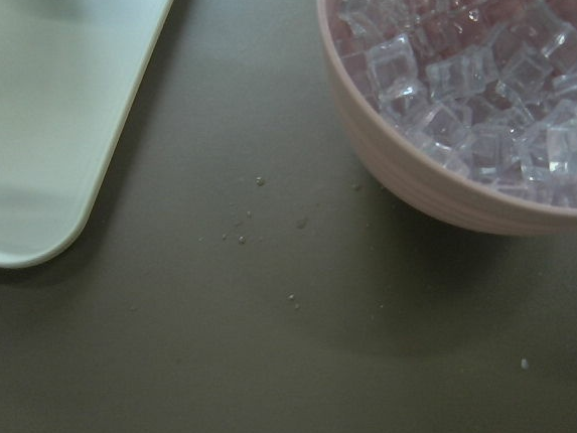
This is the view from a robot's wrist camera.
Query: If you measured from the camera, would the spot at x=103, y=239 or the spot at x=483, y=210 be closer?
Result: The spot at x=483, y=210
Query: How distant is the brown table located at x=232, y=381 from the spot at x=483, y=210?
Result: Approx. 0.13 m
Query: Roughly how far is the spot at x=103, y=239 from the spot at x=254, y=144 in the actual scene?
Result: Approx. 0.10 m
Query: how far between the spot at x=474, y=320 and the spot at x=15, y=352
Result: Approx. 0.22 m
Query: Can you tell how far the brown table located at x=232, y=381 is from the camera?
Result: Approx. 0.22 m
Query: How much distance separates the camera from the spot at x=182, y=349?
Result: Approx. 0.22 m
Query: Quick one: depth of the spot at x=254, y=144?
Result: Approx. 0.27 m
